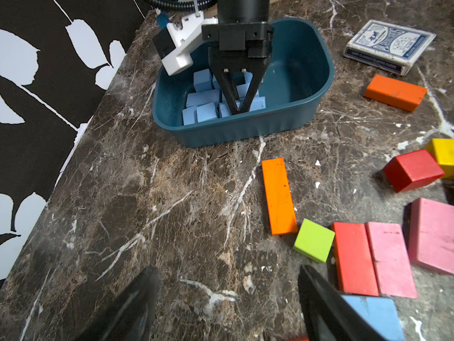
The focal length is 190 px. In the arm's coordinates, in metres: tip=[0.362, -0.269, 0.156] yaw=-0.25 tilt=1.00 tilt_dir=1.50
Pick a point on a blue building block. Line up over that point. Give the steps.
Blue building block: at (198, 98)
Where the gripper would land: (259, 276)
Error right in the image ≈ -0.080 m
Error up in the image ≈ 0.254 m
Image right, in the arm's axes = (cos(yaw), sin(yaw)) = (cos(-0.25), sin(-0.25)) = (0.969, -0.247)
Image up, in the arm's axes = (-sin(yaw), cos(yaw)) = (0.247, 0.969)
Move = error right × image right + error up × image up = -0.080 × (0.969, -0.247) + 0.254 × (0.247, 0.969) = (-0.015, 0.266) m
New position = tip + move = (0.362, -0.269) + (-0.015, 0.266) = (0.347, -0.003) m
Distance to move = √((-0.015)² + 0.266²) = 0.266 m
Lined up to begin with (within 0.02 m)? 0.266 ≥ 0.02, so no
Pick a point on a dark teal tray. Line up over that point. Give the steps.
Dark teal tray: at (298, 78)
Where the gripper would land: (259, 276)
Error right in the image ≈ 0.089 m
Error up in the image ≈ 0.266 m
Image right, in the arm's axes = (cos(yaw), sin(yaw)) = (cos(-0.25), sin(-0.25)) = (0.969, -0.247)
Image up, in the arm's axes = (-sin(yaw), cos(yaw)) = (0.247, 0.969)
Move = error right × image right + error up × image up = 0.089 × (0.969, -0.247) + 0.266 × (0.247, 0.969) = (0.152, 0.236) m
New position = tip + move = (0.362, -0.269) + (0.152, 0.236) = (0.514, -0.033) m
Distance to move = √(0.152² + 0.236²) = 0.281 m
Lined up to begin with (within 0.02 m)? 0.281 ≥ 0.02, so no
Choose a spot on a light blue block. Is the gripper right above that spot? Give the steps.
Light blue block: at (202, 76)
Where the gripper would land: (259, 276)
Error right in the image ≈ -0.070 m
Error up in the image ≈ 0.289 m
Image right, in the arm's axes = (cos(yaw), sin(yaw)) = (cos(-0.25), sin(-0.25)) = (0.969, -0.247)
Image up, in the arm's axes = (-sin(yaw), cos(yaw)) = (0.247, 0.969)
Move = error right × image right + error up × image up = -0.070 × (0.969, -0.247) + 0.289 × (0.247, 0.969) = (0.004, 0.297) m
New position = tip + move = (0.362, -0.269) + (0.004, 0.297) = (0.366, 0.028) m
Distance to move = √(0.004² + 0.297²) = 0.297 m
Lined up (within 0.02 m)? 0.297 ≥ 0.02, so no
